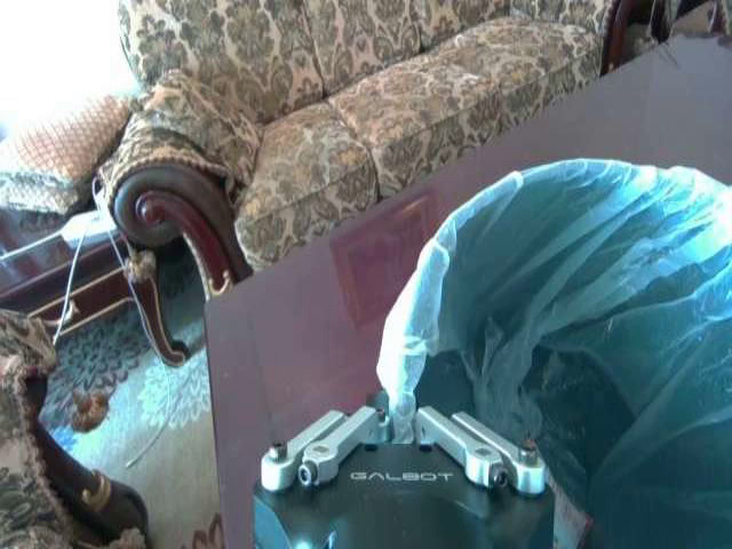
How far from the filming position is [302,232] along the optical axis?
1327 mm

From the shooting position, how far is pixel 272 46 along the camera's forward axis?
163.1 cm

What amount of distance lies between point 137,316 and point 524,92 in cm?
190.2

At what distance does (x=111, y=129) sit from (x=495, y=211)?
1703mm

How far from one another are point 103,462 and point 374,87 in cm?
154.6

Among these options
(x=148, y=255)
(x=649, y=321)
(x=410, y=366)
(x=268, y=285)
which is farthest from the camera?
(x=148, y=255)

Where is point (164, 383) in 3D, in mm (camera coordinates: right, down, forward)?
(-846, 322, 1497)

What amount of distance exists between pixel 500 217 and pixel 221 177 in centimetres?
126.3

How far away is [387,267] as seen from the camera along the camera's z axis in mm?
833

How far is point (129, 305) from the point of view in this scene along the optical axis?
1378 millimetres

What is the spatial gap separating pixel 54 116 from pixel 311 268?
130.5 cm

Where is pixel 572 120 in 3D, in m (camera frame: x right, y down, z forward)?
(0.564, -0.333, 1.040)

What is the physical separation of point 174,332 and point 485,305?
1733 millimetres

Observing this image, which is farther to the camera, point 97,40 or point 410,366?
point 97,40

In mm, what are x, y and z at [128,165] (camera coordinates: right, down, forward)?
(-738, -256, 1114)

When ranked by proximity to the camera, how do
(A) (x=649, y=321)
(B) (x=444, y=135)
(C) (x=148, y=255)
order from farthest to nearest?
(B) (x=444, y=135) → (C) (x=148, y=255) → (A) (x=649, y=321)

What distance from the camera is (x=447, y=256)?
0.174 m

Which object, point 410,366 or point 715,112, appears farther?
point 715,112

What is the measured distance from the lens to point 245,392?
70.3cm

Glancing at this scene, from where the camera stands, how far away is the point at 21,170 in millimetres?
1329

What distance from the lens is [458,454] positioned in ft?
0.454

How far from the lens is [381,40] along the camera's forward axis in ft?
5.852

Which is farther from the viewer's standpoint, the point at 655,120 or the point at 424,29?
the point at 424,29
